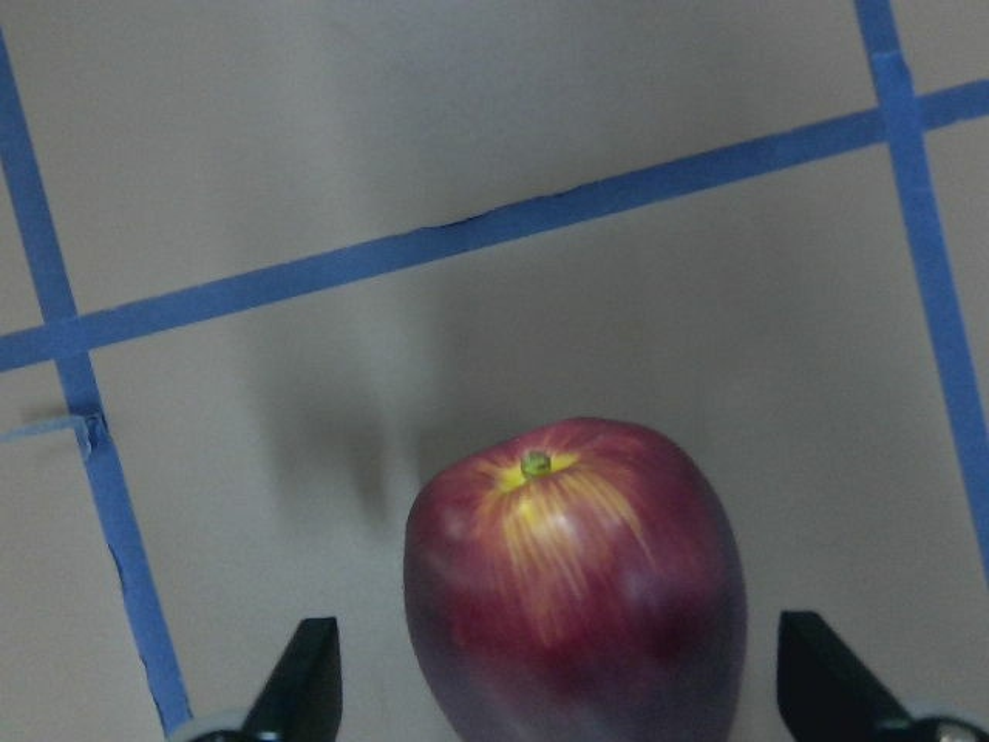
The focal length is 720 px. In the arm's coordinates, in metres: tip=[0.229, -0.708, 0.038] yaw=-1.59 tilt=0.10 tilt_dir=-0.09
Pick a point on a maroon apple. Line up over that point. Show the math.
Maroon apple: at (575, 591)
Where the gripper would land: (554, 630)
Error right in the image ≈ 0.005 m
Error up in the image ≈ 0.009 m
Image right, in the arm's axes = (cos(yaw), sin(yaw)) = (cos(-1.59), sin(-1.59)) = (-0.019, -1.000)
Image up, in the arm's axes = (-sin(yaw), cos(yaw)) = (1.000, -0.019)
Move = error right × image right + error up × image up = 0.005 × (-0.019, -1.000) + 0.009 × (1.000, -0.019) = (0.009, -0.005) m
Target = tip + move = (0.229, -0.708) + (0.009, -0.005) = (0.238, -0.713) m
Length of the move = √(0.009² + (-0.005)²) = 0.010 m
Lined up to begin with (within 0.02 m)? 0.010 < 0.02, so yes
